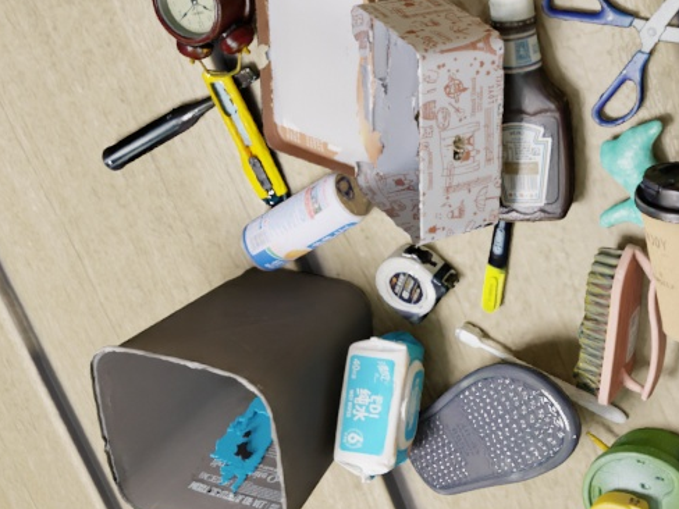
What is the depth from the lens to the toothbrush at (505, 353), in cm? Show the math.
Opposite edges: (458, 328), (627, 419)
True span across the line of sight ≈ 18.1 cm
Apparent span = √((627 - 458)² + (419 - 328)²) = 192 px
Focal length ≈ 1280 px
Depth = focal length × true span / apparent span = 1280 × 18.1 / 192 = 120.7 cm
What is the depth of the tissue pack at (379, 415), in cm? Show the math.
Opposite edges: (390, 332), (369, 481)
True span across the line of sight ≈ 14.2 cm
Apparent span = √((390 - 369)² + (481 - 332)²) = 150 px
Depth = focal length × true span / apparent span = 1280 × 14.2 / 150 = 121.2 cm
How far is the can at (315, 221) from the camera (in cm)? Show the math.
Opposite edges: (246, 254), (360, 189)
True span across the line of sight ≈ 12.4 cm
Apparent span = √((360 - 246)² + (254 - 189)²) = 131 px
Depth = focal length × true span / apparent span = 1280 × 12.4 / 131 = 121.2 cm
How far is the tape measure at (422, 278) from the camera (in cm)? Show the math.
Opposite edges: (438, 253), (389, 306)
True span across the line of sight ≈ 6.8 cm
Apparent span = √((438 - 389)² + (306 - 253)²) = 72 px
Depth = focal length × true span / apparent span = 1280 × 6.8 / 72 = 120.9 cm
